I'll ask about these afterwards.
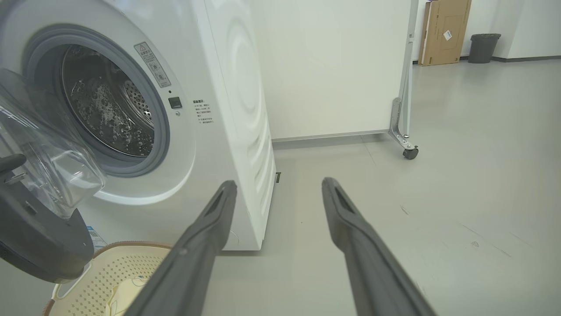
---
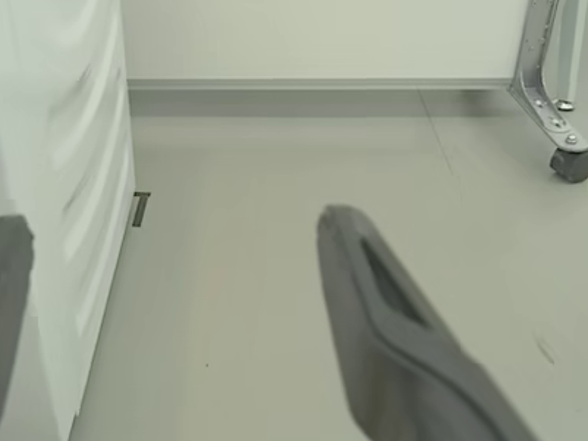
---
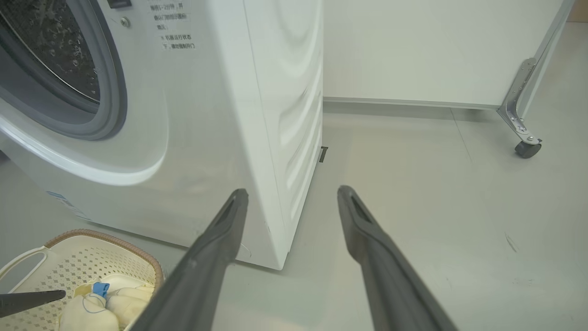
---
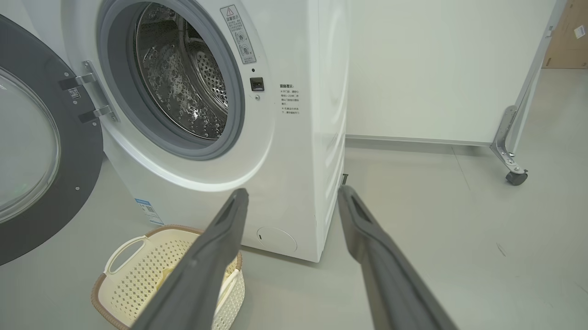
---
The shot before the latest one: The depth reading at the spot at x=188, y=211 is 36 cm.
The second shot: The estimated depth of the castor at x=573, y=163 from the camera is 105 cm.
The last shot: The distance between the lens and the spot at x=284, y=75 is 33 cm.
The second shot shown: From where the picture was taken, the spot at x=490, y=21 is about 111 cm away.
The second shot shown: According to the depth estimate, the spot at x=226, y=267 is 88 cm from the camera.
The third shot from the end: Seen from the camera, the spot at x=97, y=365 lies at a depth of 74 cm.
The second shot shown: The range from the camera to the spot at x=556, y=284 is 89 cm.
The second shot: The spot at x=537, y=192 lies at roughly 105 cm from the camera.
